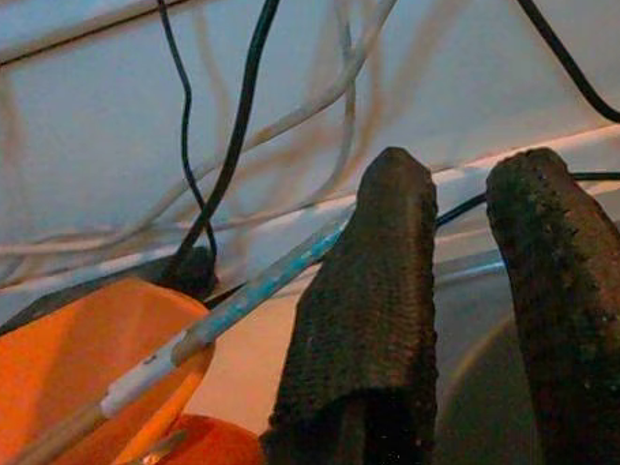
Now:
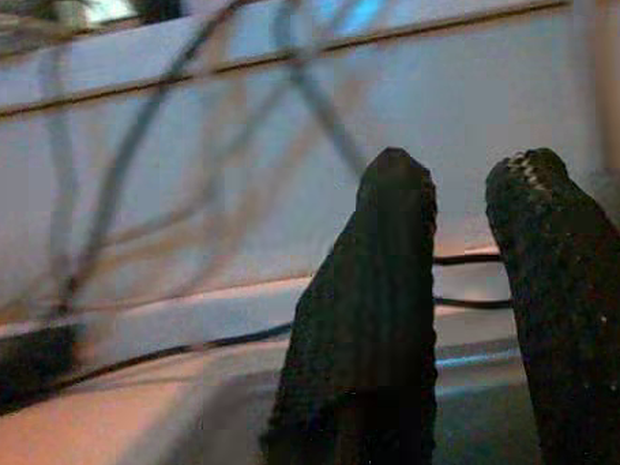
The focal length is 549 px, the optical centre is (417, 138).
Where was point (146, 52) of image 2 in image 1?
out of view
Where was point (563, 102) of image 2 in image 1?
out of view
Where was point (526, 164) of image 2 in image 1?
on the gripper
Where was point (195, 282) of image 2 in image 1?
[328, 189]
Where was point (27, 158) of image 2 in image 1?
[137, 71]
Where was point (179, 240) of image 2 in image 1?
[309, 143]
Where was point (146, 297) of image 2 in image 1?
[277, 211]
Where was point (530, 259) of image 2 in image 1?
on the gripper
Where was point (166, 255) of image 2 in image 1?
[296, 162]
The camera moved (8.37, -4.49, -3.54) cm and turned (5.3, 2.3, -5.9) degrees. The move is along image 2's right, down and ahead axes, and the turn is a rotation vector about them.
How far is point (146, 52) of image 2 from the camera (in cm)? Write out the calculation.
Match in image 1: out of view, so can't triangulate
Estimated depth: about 36.2 cm
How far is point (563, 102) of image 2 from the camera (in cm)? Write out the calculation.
Match in image 1: out of view, so can't triangulate
Estimated depth: about 35.0 cm
